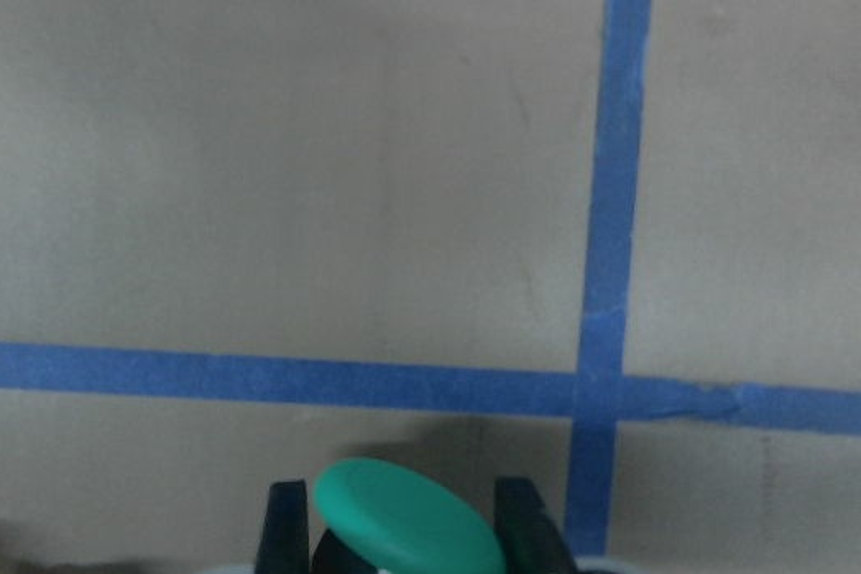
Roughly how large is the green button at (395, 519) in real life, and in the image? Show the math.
Physical size ≈ 3.8 cm
Edge pixels: (317, 482), (505, 572)
Apparent size = √((505 − 317)² + (572 − 482)²) = 208 px
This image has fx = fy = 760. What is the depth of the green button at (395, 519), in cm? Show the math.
Depth = focal length × physical size ÷ apparent size = 760 × 3.8 ÷ 208 = 13.9 cm
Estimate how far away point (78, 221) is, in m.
0.17
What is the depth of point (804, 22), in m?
0.17
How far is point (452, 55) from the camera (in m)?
0.17
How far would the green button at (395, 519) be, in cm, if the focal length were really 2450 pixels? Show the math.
Depth = focal length × physical size ÷ apparent size = 2450 × 3.8 ÷ 208 = 44.8 cm
